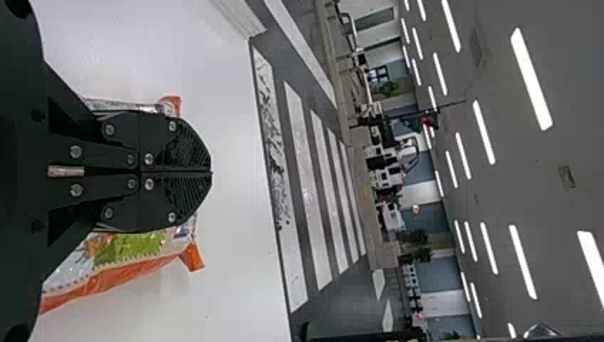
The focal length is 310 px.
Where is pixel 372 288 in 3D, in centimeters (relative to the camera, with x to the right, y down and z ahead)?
(125.3, 227.3, 589.4)

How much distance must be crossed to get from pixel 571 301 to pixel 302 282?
3.669 metres

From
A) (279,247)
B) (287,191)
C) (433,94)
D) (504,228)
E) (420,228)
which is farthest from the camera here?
(420,228)

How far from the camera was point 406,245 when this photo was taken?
46.664 feet

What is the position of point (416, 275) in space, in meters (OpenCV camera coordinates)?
(4.912, 4.752, 13.799)

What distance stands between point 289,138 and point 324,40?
184.17 inches

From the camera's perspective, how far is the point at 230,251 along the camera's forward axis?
41.0 centimetres

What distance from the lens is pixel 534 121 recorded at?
3794 mm

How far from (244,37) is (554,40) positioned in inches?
144.40

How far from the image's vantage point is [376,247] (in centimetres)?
670.0

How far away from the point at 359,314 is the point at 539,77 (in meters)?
3.769

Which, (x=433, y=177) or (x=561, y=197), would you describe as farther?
(x=433, y=177)

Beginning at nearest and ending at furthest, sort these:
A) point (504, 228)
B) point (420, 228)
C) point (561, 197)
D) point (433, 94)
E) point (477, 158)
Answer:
point (561, 197)
point (504, 228)
point (477, 158)
point (433, 94)
point (420, 228)

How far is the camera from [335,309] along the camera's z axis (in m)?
3.382

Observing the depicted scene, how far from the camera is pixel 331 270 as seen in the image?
11.696 ft

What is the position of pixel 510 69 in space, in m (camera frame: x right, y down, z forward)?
(2.768, -1.368, 4.167)

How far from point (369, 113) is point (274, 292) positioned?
28.037 ft

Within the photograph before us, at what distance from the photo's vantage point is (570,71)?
2899 millimetres

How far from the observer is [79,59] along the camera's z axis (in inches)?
10.34

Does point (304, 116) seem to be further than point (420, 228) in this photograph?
No

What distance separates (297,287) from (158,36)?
2405 millimetres

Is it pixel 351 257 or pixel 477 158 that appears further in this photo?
pixel 477 158

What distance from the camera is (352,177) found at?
660.7 centimetres
